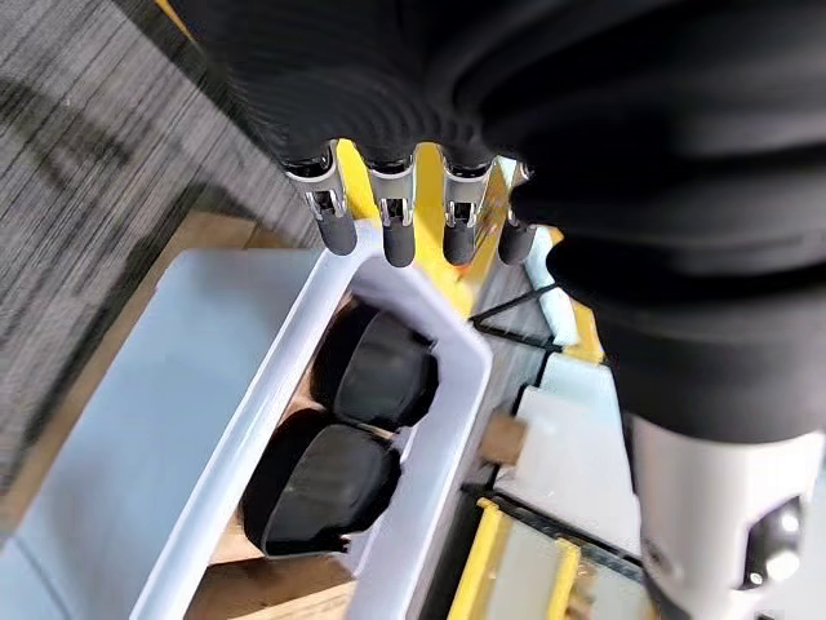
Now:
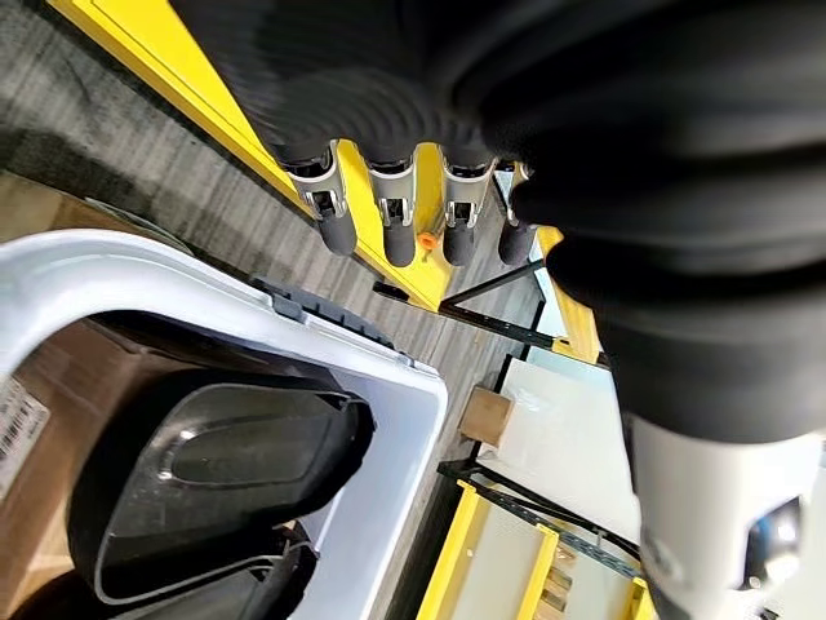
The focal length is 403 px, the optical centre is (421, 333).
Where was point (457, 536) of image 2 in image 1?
[479, 557]
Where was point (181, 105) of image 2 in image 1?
hidden
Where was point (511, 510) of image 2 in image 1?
[533, 526]
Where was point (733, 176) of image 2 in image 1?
on the gripper
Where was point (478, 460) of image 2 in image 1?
[496, 484]
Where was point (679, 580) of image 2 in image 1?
on the gripper
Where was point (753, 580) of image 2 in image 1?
on the gripper
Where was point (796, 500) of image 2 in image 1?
on the gripper
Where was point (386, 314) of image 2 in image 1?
hidden
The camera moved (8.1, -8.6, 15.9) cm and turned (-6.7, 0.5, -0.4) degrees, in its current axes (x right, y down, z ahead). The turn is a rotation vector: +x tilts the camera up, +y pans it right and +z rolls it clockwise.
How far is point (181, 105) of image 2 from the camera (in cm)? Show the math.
Match in image 1: hidden, so can't triangulate
Depth by eye ≈ 43.2 cm
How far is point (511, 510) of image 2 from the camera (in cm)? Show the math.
Match in image 1: (533, 526)
Lens distortion: small
With the camera's turn undone = (533, 526) rotated by (6.7, -0.5, 0.4) degrees = (523, 471)
Parallax in y = 471 - 510 = -39 px
Pixels from centre = 471 - 333 = 138 px
Depth = (focal length · move down - pixels from centre · move ahead) / parallax = (403 · (-8.6) - 138 · 15.9) / (-39) = (-3465.8 - 2194.2) / (-39) = -5660 / (-39) = 145.1 cm
